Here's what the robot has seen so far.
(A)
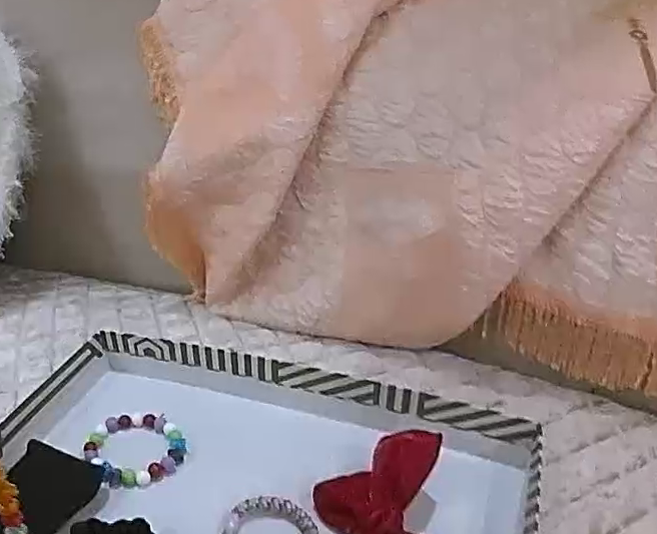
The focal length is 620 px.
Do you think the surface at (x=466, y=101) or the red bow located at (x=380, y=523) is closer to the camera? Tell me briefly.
Looks like the red bow located at (x=380, y=523).
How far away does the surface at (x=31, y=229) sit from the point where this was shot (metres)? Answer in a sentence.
It's 0.660 meters away.
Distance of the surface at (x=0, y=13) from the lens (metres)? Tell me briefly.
Close to 0.591 meters.
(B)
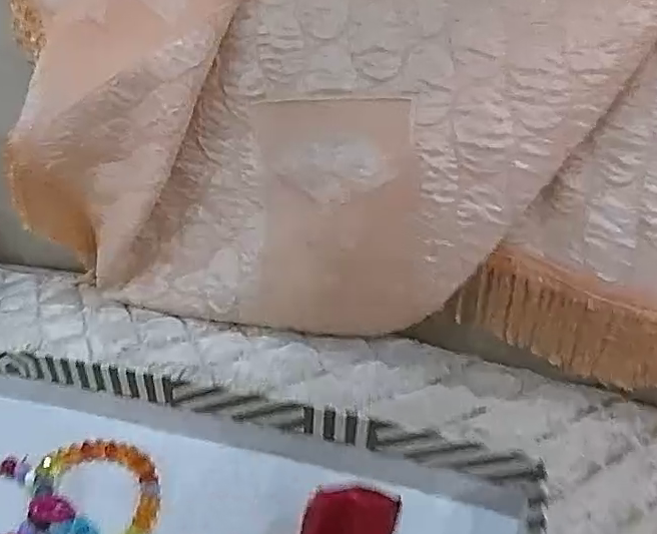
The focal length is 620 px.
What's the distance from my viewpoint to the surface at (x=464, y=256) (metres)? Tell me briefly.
About 0.311 meters.
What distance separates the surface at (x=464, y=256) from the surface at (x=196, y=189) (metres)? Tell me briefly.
Close to 0.166 meters.
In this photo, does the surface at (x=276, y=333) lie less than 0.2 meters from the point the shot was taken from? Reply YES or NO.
NO
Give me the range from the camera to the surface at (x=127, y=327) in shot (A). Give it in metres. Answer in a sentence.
I'd say 0.527 meters.
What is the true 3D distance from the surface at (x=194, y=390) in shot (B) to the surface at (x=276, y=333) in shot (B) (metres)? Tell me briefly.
0.103 meters or so.
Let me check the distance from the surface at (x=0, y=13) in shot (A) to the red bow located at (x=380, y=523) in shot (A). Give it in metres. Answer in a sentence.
I'd say 0.640 meters.
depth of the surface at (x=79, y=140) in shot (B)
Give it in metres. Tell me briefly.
About 0.354 meters.
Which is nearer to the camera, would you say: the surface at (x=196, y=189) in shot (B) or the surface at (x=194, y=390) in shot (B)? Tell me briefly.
Going with the surface at (x=194, y=390) in shot (B).
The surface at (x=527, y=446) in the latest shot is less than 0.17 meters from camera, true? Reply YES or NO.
NO
